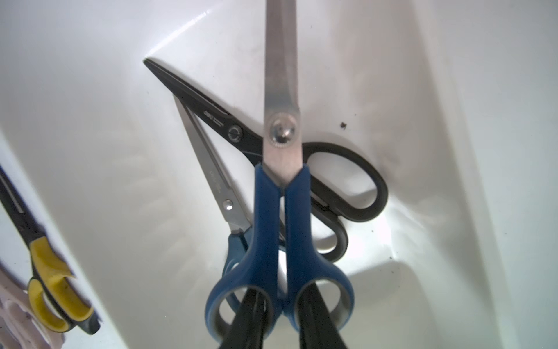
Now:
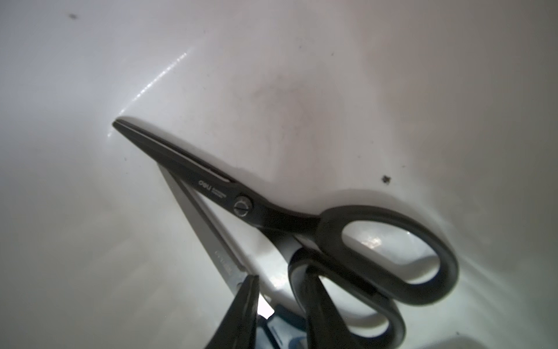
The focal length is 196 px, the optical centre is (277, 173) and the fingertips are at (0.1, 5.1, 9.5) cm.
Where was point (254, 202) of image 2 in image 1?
[244, 131]
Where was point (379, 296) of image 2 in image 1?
[330, 213]
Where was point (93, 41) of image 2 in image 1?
out of view
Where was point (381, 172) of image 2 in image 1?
[340, 119]
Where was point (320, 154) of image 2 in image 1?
[298, 101]
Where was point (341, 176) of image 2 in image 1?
[311, 119]
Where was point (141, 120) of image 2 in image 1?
[165, 62]
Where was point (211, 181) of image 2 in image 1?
[213, 112]
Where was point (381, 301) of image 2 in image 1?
[331, 216]
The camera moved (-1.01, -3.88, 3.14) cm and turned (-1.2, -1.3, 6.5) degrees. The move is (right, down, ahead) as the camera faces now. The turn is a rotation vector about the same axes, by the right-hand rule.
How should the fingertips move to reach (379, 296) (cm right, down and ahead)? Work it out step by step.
Same point in image 1: (330, 213)
Lens distortion: small
Corrected for the turn = (330, 213) rotated by (1.2, 1.3, -6.5) degrees = (339, 202)
Disparity in y = 202 - 296 = -94 px
Pixels from centre = 202 - 173 = 29 px
Depth = (focal length * move down - pixels from centre * move ahead) / disparity = (196 * (-3.88) - 29 * 3.14) / (-94) = (-760.48 - 91.06) / (-94) = -851.54 / (-94) = 9.1 cm
Right of the camera ~ 4.8 cm
Down from the camera ~ 5.3 cm
Offset = (right, down, depth) - fingertips = (4.8, 5.3, 9.1) - (0.1, 5.1, 9.5) = (4.7, 0.2, -0.4) cm
Would closing now pinch that exact spot? maybe
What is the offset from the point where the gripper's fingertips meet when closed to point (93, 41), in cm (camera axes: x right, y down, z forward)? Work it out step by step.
Same point in image 1: out of view, so can't triangulate
Depth ~ 9.4 cm
Right of the camera ~ -8.9 cm
Down from the camera ~ -5.9 cm
Offset = (right, down, depth) - fingertips = (-8.9, -5.9, 9.4) - (0.1, 5.1, 9.5) = (-9.0, -11.0, -0.1) cm
Would closing now pinch that exact spot? no
